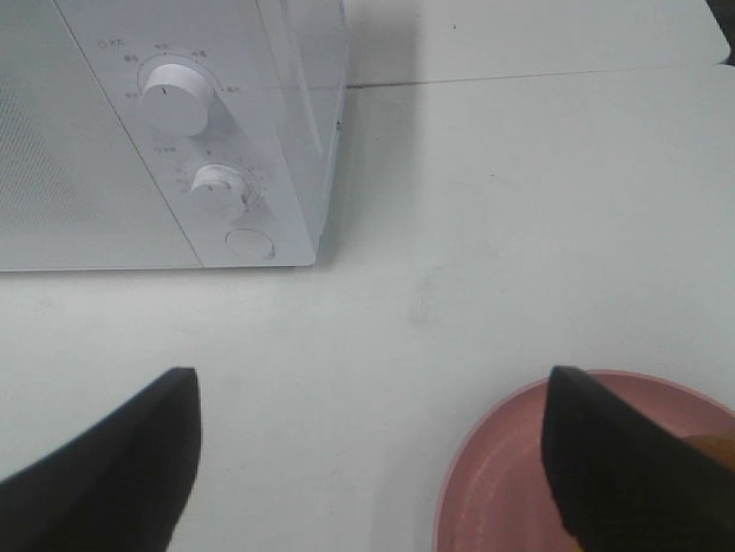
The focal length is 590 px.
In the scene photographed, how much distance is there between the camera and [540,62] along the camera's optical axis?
24.57 inches

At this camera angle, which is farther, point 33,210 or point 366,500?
point 33,210

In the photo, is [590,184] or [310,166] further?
[590,184]

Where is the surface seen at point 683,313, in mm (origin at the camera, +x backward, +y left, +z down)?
(-426, -226, 27)

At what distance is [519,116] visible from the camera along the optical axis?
0.58m

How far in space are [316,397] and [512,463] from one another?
13.7 centimetres

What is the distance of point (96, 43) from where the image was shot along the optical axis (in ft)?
1.02

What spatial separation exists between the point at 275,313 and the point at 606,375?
0.790 feet

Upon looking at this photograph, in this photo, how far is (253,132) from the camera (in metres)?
0.36

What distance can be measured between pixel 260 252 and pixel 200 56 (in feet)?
0.57

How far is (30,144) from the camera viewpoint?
14.86 inches

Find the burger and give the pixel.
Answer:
(716, 449)

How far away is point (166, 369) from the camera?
1.453ft

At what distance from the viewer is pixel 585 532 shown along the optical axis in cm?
10.3

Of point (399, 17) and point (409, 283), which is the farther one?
point (399, 17)

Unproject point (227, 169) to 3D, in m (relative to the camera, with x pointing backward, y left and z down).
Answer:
(-0.379, 0.090, -0.069)

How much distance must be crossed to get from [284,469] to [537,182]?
12.59 inches

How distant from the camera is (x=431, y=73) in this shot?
2.073 feet
